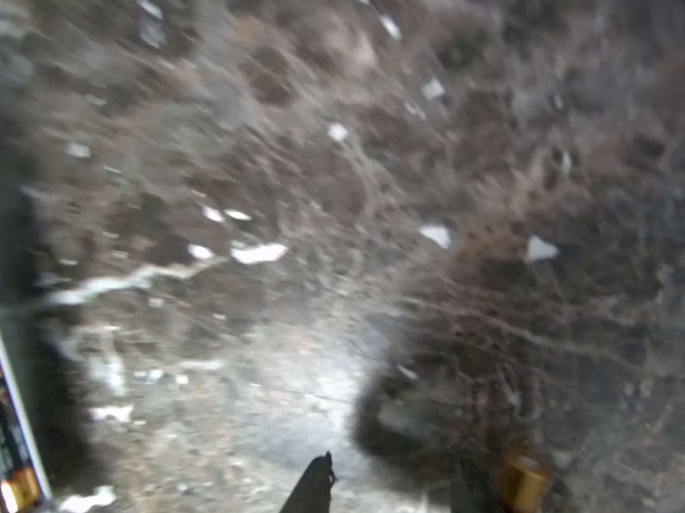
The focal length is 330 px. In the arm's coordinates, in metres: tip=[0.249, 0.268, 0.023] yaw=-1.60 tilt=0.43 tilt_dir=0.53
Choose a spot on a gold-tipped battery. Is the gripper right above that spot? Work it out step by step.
Gold-tipped battery: pixel (526, 481)
Where the gripper would land: (398, 446)
Offset right in the picture ≈ 0.039 m
Offset up in the picture ≈ -0.005 m
Picture right, in the arm's axes = (cos(yaw), sin(yaw)) = (cos(-1.60), sin(-1.60)) = (-0.029, -1.000)
Picture up, in the arm's axes = (-sin(yaw), cos(yaw)) = (1.000, -0.029)
Move = offset right × picture right + offset up × picture up = 0.039 × (-0.029, -1.000) + (-0.005) × (1.000, -0.029) = (-0.006, -0.039) m
Goal = tip + move = (0.249, 0.268) + (-0.006, -0.039) = (0.243, 0.229) m
Length of the move = √((-0.006)² + (-0.039)²) = 0.039 m
Lined up (within 0.02 m)? 0.039 ≥ 0.02, so no
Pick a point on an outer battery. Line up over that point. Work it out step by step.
Outer battery: pixel (8, 470)
Where the gripper would land: (398, 446)
Offset right in the picture ≈ -0.126 m
Offset up in the picture ≈ -0.010 m
Picture right, in the arm's axes = (cos(yaw), sin(yaw)) = (cos(-1.60), sin(-1.60)) = (-0.029, -1.000)
Picture up, in the arm's axes = (-sin(yaw), cos(yaw)) = (1.000, -0.029)
Move = offset right × picture right + offset up × picture up = -0.126 × (-0.029, -1.000) + (-0.010) × (1.000, -0.029) = (-0.006, 0.126) m
Goal = tip + move = (0.249, 0.268) + (-0.006, 0.126) = (0.243, 0.394) m
Length of the move = √((-0.006)² + 0.126²) = 0.126 m
Already lined up (within 0.02 m)? 0.126 ≥ 0.02, so no
